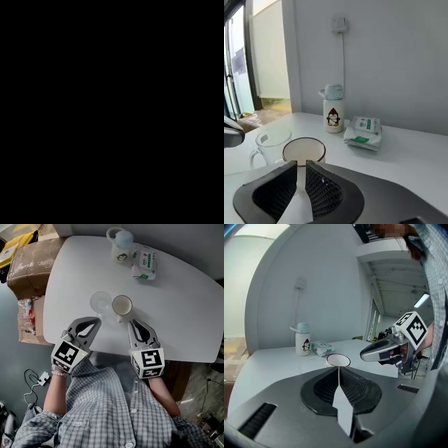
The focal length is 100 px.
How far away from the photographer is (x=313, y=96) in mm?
644

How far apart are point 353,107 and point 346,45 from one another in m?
0.34

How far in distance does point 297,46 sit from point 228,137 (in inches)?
26.28

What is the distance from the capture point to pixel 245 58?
3.299 ft

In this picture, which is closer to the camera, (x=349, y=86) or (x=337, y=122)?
(x=337, y=122)

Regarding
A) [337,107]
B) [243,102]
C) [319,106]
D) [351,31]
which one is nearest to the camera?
[337,107]

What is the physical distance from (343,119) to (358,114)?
0.764ft

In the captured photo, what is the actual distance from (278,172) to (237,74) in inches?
83.85

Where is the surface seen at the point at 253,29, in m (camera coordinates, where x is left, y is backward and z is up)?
(1.070, -0.879, 1.245)

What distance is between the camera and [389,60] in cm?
48.4

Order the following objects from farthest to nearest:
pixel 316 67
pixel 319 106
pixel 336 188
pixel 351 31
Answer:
pixel 319 106
pixel 316 67
pixel 351 31
pixel 336 188

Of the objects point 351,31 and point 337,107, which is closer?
point 337,107

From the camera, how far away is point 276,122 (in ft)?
1.60

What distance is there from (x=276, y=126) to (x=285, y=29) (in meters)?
0.64

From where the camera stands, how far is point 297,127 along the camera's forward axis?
440 mm

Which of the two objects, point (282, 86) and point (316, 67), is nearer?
point (316, 67)

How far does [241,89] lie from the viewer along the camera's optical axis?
1.27 metres

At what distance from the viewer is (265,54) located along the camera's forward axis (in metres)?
0.98

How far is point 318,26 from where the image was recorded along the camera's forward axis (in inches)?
19.35

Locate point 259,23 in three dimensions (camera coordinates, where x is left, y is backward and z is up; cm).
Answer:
(90.3, -83.8, 123.3)

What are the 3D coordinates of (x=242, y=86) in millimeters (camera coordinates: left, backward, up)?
(1590, -1237, 481)

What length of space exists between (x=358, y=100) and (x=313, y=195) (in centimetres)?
54.1

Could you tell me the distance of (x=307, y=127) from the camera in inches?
17.78
